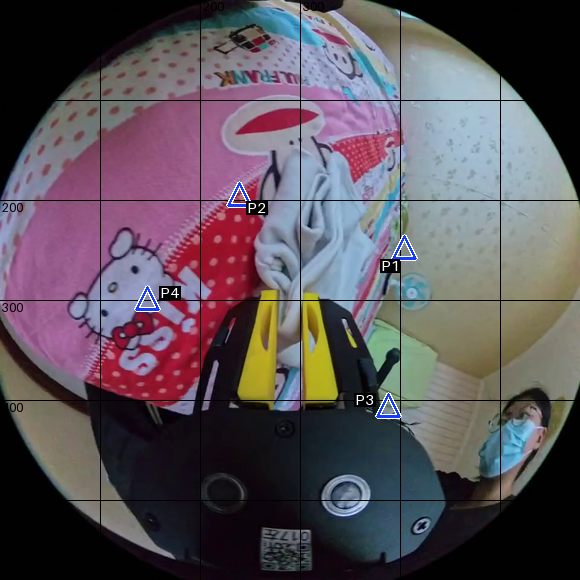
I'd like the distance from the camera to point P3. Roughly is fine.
Around 2029 mm
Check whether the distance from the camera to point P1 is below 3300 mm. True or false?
True
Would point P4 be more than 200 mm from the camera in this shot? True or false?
False
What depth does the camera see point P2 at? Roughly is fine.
Around 157 mm
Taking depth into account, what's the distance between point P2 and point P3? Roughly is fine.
Around 2966 mm
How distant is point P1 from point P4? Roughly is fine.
Around 1902 mm
